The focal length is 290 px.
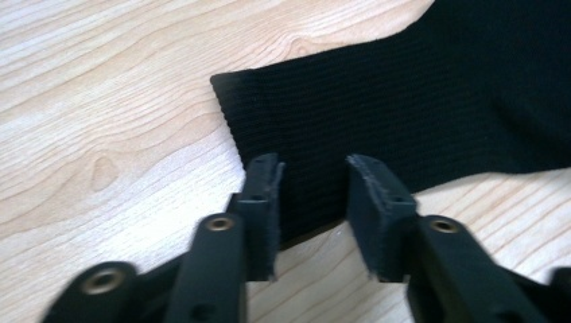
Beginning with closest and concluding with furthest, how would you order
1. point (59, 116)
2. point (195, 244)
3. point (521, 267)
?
1. point (195, 244)
2. point (521, 267)
3. point (59, 116)

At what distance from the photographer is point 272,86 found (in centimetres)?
11.4

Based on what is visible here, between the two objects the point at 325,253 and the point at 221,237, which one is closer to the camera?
the point at 221,237

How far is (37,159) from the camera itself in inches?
4.94

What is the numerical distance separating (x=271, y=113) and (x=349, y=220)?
0.046 m

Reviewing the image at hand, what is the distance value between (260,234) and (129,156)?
82mm

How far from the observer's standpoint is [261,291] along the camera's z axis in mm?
103

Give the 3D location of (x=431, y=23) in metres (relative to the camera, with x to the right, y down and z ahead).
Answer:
(0.071, -0.067, 0.141)

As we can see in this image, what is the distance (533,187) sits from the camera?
0.365ft

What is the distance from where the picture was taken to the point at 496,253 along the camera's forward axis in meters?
0.103

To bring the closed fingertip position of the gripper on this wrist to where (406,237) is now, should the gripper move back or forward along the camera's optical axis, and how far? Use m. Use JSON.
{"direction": "back", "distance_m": 0.043}

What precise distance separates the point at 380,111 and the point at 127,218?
0.110 metres

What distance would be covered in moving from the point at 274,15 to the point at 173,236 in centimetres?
11.6

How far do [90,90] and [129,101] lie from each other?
2.1cm

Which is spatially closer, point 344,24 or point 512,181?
point 512,181

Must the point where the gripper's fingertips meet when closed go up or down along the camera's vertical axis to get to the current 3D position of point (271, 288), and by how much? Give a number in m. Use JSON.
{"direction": "down", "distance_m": 0.037}

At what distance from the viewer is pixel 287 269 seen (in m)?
0.105

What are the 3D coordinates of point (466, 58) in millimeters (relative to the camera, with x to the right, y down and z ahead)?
(83, -47, 133)

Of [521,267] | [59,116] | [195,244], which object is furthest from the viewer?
[59,116]

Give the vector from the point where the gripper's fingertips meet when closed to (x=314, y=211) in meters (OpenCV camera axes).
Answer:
(0.000, 0.009, -0.020)

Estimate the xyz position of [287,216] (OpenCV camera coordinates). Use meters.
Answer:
(0.001, 0.017, 0.092)

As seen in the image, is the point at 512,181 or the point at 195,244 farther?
the point at 512,181

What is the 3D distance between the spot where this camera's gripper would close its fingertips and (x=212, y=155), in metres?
0.042

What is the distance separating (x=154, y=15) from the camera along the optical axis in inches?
6.02

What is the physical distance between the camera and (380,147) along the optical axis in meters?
0.102

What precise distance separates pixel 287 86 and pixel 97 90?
3.64 inches

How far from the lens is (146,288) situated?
6.1cm
